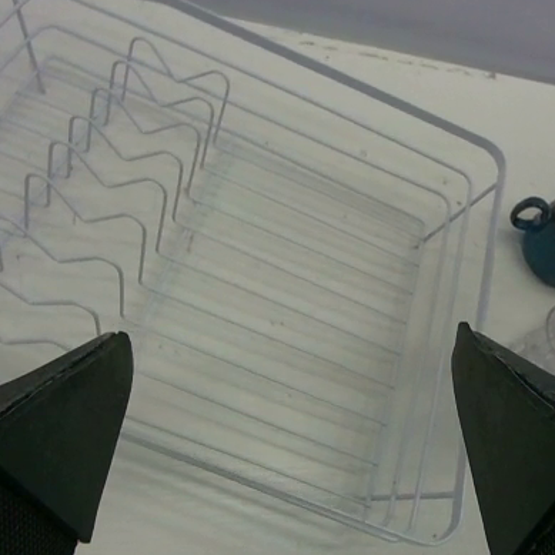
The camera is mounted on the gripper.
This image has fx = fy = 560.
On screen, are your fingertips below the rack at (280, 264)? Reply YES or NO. YES
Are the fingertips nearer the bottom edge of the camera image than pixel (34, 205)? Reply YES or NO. YES
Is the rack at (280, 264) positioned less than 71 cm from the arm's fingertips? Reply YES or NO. YES
